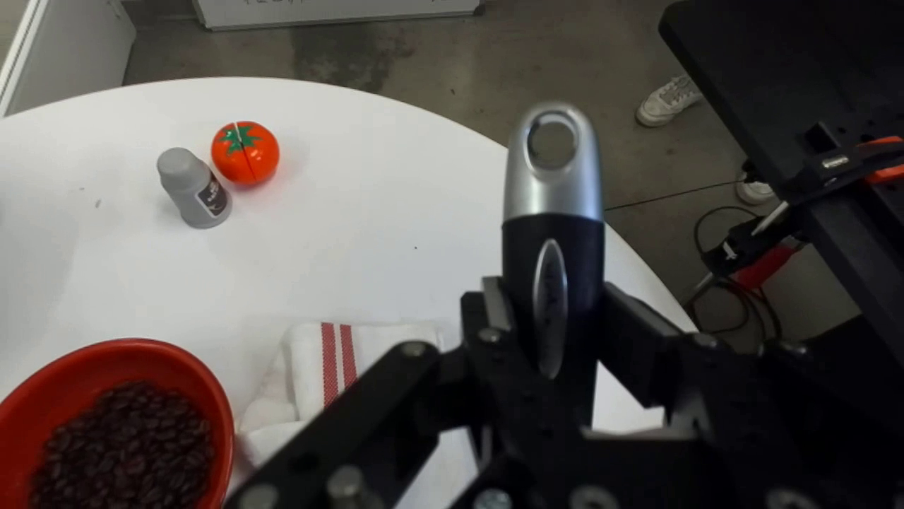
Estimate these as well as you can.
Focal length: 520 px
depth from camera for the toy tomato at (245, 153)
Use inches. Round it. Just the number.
18
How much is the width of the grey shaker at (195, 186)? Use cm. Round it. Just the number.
4
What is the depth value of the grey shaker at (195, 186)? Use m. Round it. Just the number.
0.43
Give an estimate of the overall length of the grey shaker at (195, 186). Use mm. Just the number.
77
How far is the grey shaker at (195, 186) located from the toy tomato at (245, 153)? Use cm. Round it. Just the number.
6
